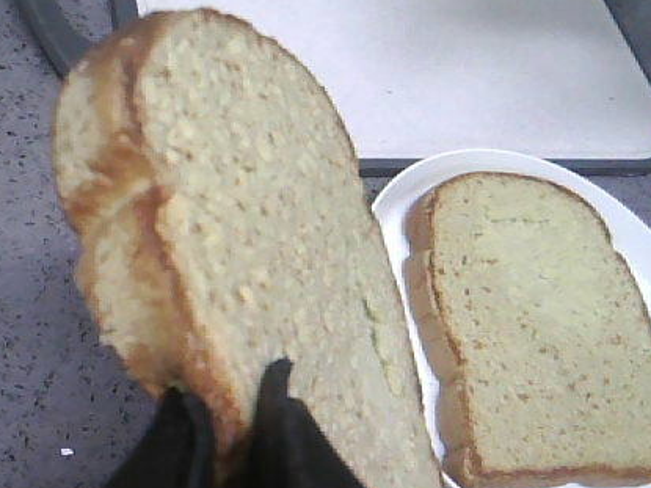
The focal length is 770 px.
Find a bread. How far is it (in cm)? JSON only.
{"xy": [559, 393], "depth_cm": 30.8}
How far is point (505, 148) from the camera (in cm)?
39.1
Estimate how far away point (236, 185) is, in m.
0.14
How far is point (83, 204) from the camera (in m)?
0.12
